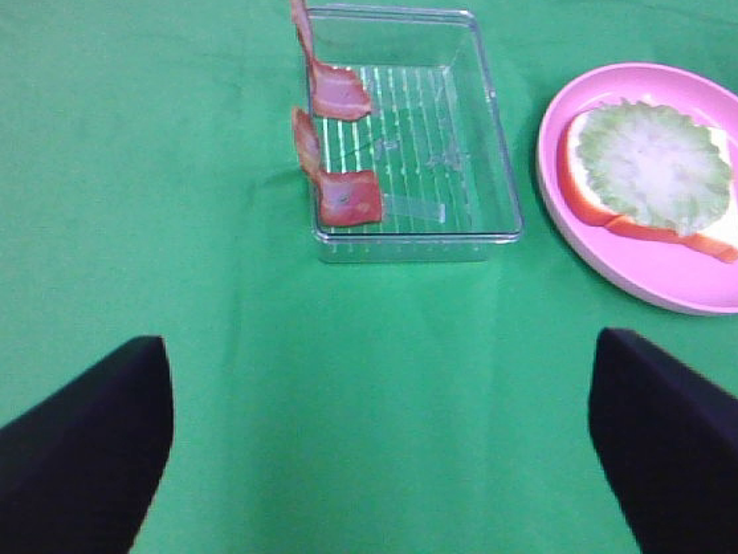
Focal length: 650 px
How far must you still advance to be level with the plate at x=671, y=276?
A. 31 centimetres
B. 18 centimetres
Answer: A.
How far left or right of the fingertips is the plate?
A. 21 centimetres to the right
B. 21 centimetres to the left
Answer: A.
